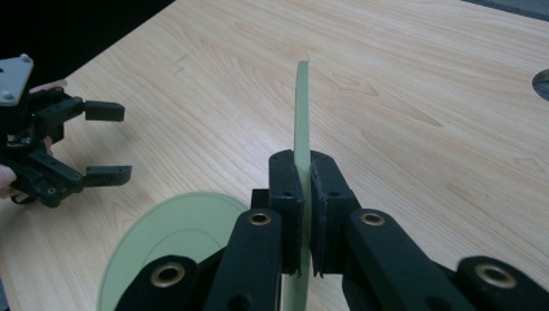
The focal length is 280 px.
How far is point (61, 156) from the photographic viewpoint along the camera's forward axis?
0.367 metres

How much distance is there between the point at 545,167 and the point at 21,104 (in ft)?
1.522

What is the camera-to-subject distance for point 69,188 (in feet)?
0.818

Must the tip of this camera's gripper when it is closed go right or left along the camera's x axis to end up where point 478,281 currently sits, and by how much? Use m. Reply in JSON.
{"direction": "right", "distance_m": 0.030}

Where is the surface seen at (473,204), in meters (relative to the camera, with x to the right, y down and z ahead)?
(0.166, 0.040, 0.231)

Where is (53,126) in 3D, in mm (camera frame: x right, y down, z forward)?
(-225, -31, 286)

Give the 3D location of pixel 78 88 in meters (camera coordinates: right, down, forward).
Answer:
(-0.303, -0.105, 0.434)

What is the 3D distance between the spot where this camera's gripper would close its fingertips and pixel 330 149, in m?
0.180

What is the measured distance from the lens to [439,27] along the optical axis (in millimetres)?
340

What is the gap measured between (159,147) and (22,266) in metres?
0.185

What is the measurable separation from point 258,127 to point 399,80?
0.544 feet

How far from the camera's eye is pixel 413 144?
10.60 inches

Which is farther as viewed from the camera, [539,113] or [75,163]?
[75,163]

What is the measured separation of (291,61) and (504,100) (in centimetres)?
23.1

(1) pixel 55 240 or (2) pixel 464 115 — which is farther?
(1) pixel 55 240

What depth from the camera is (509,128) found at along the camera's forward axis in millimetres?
257

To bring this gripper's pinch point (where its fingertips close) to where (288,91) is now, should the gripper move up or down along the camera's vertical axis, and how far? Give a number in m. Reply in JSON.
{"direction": "up", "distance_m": 0.086}

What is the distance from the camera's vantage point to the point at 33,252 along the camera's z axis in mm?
301

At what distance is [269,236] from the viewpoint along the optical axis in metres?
0.066

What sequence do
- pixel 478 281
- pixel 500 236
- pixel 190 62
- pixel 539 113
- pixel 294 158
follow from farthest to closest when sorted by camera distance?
pixel 190 62 > pixel 539 113 > pixel 500 236 > pixel 294 158 > pixel 478 281

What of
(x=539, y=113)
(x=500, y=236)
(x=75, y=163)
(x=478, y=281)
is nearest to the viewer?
(x=478, y=281)

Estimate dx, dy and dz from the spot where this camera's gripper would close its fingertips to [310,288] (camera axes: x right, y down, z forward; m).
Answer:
(0.021, 0.098, 0.113)

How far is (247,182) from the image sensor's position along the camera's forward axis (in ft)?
0.939

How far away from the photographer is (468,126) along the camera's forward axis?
0.267 meters

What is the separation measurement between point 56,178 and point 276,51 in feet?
0.940

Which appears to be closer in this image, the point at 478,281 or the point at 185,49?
the point at 478,281
